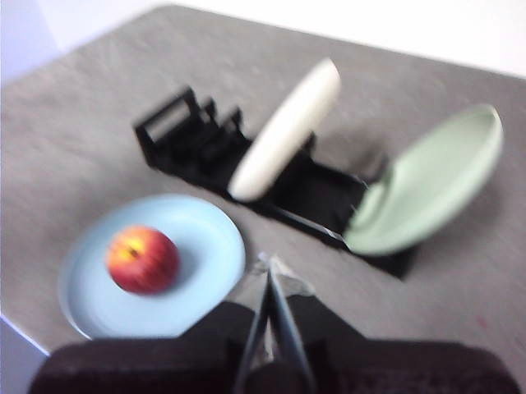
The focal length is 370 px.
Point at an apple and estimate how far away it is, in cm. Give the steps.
Position in the image: (143, 264)
Opposite edges: (108, 249), (177, 272)
Span in pixels = sqrt((177 - 108)^2 + (272 - 249)^2) = 73 px
Real span ≈ 7.6 cm
Distance = focal length * real span / span in pixels = 370 * 7.6 / 73 = 38.5 cm
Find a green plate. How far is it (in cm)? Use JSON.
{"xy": [440, 172], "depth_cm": 41.1}
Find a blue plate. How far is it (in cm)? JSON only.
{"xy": [97, 307], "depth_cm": 40.6}
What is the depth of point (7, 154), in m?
0.598
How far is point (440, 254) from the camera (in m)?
0.444
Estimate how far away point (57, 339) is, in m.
0.392
